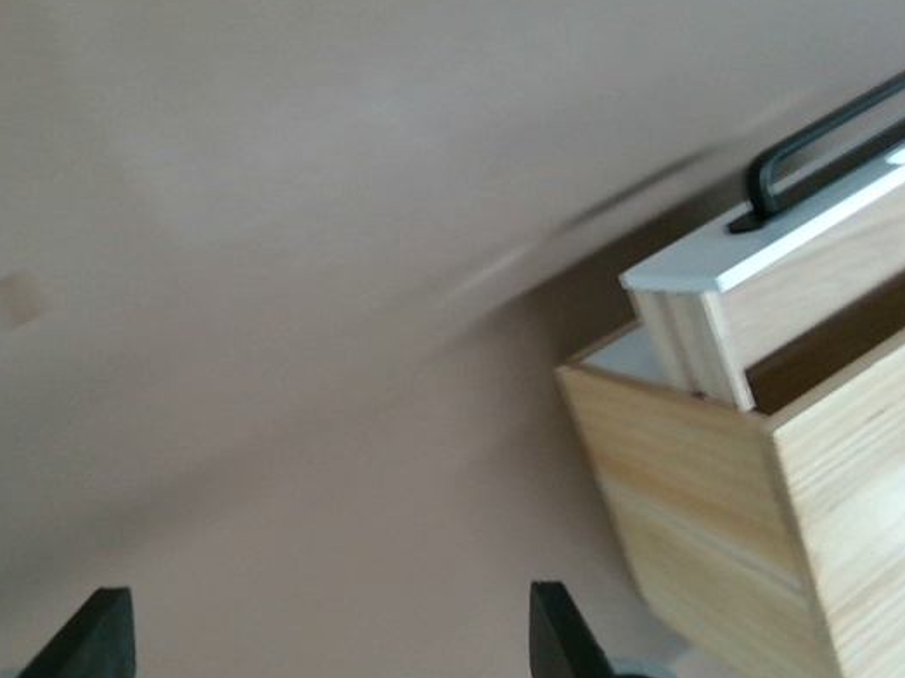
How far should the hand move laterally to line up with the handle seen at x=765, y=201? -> right by 23 centimetres
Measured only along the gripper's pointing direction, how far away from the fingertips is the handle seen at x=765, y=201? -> 22 centimetres
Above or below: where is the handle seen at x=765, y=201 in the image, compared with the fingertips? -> above
